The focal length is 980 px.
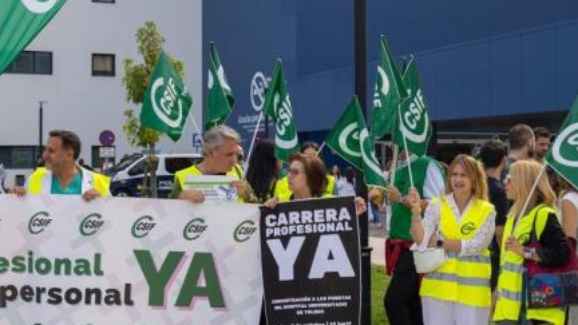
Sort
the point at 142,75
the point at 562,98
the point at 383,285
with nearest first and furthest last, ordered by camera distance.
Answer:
1. the point at 383,285
2. the point at 562,98
3. the point at 142,75

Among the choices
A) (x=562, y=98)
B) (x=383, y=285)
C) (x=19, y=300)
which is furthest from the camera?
(x=562, y=98)

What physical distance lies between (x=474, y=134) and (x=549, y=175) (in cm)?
3046

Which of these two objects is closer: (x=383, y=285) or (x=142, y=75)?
(x=383, y=285)

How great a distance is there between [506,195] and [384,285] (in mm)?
6640

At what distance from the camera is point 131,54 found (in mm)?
42093

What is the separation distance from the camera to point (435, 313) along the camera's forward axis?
672 cm

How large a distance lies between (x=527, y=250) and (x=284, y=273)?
164 cm

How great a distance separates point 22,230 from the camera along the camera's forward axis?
6486 mm

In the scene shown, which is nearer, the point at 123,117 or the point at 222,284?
the point at 222,284

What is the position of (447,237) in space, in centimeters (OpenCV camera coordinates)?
(105, 49, 657)

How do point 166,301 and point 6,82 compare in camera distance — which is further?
point 6,82

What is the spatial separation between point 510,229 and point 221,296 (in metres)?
1.98

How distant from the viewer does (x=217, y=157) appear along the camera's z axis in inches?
272

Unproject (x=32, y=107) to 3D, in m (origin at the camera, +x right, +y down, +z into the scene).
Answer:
(-10.69, -2.29, 40.77)

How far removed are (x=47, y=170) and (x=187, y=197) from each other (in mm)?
1015

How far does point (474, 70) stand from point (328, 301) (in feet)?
74.9

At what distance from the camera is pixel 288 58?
3595cm

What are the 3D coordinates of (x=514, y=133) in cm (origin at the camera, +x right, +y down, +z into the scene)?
(182, -24, 798)

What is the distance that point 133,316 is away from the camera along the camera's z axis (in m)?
6.65

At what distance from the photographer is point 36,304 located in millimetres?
6533

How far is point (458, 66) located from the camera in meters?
29.5

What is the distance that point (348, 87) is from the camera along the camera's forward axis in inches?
1235
